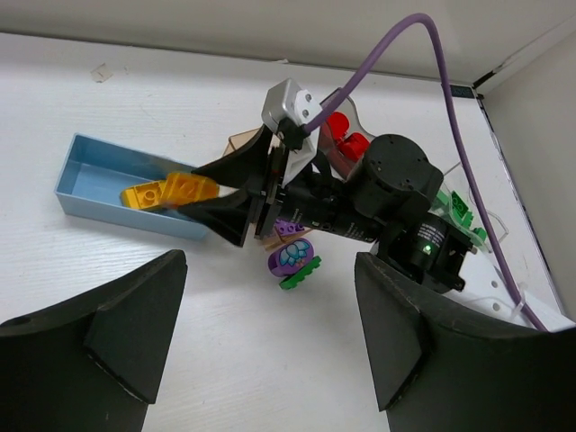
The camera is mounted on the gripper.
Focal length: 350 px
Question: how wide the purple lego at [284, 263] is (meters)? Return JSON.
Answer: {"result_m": 0.039}

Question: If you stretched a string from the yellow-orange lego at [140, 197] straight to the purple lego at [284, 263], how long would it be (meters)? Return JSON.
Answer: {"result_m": 0.206}

